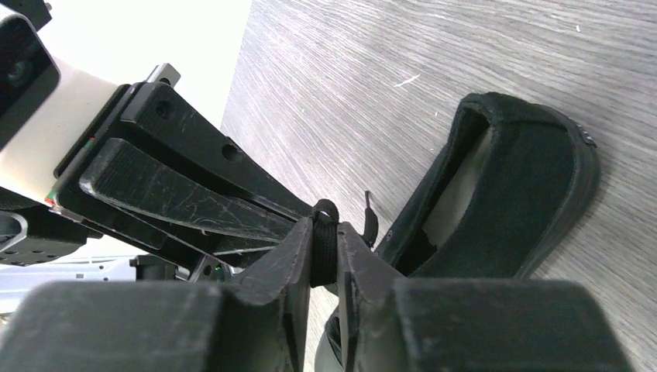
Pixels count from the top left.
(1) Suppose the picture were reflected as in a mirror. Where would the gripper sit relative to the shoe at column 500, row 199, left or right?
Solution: right
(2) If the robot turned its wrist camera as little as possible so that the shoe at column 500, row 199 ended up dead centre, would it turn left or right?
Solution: right
